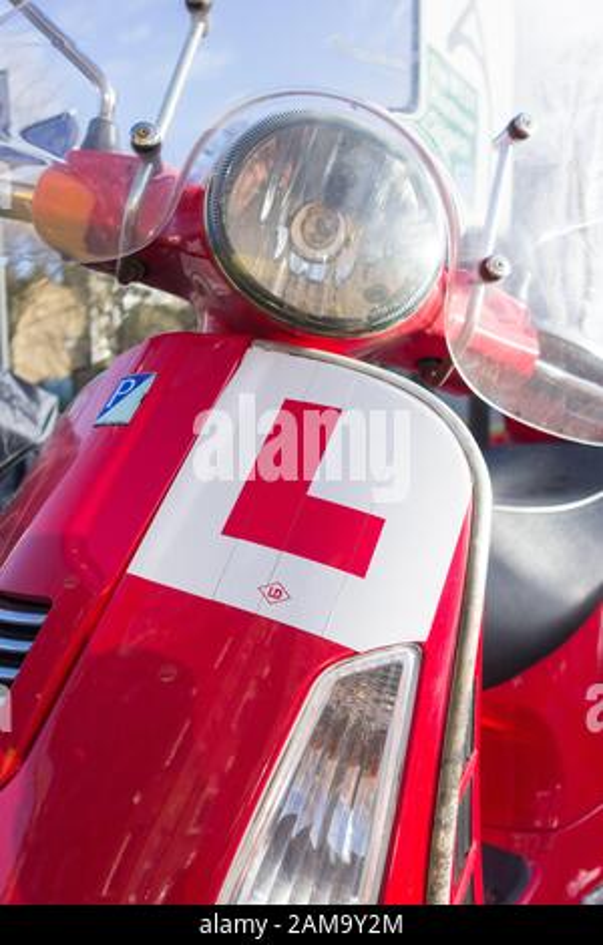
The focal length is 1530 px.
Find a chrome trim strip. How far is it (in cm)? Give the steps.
Location: (467, 616)
Opposite edges: (415, 383), (447, 901)
Size in the image = √((447 − 415)² + (901 − 383)²) = 519 px
Actual size ≈ 32.5 cm
Distance from the camera = focal length × actual size ÷ size in the image = 1530 × 32.5 ÷ 519 = 95.8 cm
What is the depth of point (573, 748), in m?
1.205
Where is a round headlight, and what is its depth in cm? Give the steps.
Location: (328, 220)
Opposite edges: (222, 159), (435, 282)
Size in the image = √((435 − 222)² + (282 − 159)²) = 246 px
Actual size ≈ 16.5 cm
Distance from the camera = focal length × actual size ÷ size in the image = 1530 × 16.5 ÷ 246 = 102.6 cm
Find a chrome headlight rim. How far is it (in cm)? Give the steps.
Location: (380, 139)
Opposite edges: (240, 111), (425, 304)
Size in the image = √((425 − 240)² + (304 − 111)²) = 267 px
Actual size ≈ 18.1 cm
Distance from the camera = focal length × actual size ÷ size in the image = 1530 × 18.1 ÷ 267 = 103.7 cm
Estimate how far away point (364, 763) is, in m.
0.930
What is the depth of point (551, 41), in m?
1.032
